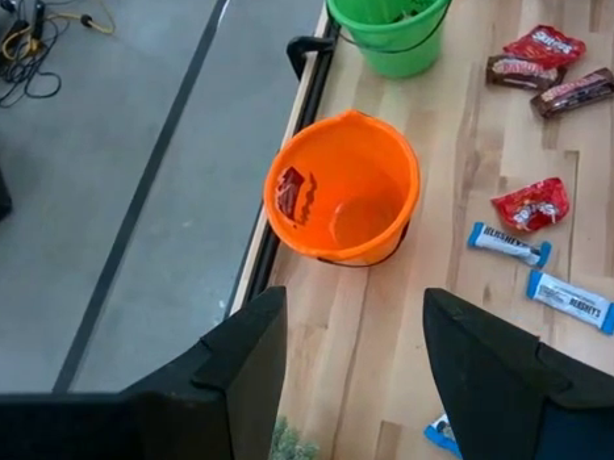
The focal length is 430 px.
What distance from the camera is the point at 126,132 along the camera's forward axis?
6.569 ft

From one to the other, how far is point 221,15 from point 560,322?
6.952 feet

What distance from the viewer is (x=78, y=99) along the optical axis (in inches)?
86.50

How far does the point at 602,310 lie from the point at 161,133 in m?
1.85

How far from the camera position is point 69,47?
236.7 centimetres

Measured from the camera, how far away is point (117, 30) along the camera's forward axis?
2.29 metres

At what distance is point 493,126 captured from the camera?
55.6 centimetres

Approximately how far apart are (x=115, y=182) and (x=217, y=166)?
0.52m

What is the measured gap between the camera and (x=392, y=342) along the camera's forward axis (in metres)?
0.50

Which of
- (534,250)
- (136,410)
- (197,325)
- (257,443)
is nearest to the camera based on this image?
(136,410)

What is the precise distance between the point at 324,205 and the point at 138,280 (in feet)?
4.37

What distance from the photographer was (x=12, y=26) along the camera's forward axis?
256.1 cm

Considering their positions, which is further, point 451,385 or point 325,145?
point 325,145

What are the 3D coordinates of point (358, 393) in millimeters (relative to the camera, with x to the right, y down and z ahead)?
(60, 191, 494)

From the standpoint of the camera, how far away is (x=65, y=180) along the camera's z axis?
2.02m

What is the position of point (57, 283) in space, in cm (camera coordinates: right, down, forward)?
(-105.2, 22.5, 181.0)

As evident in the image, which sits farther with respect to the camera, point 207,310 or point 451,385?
point 207,310

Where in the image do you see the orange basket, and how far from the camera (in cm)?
(343, 188), 56.2 cm
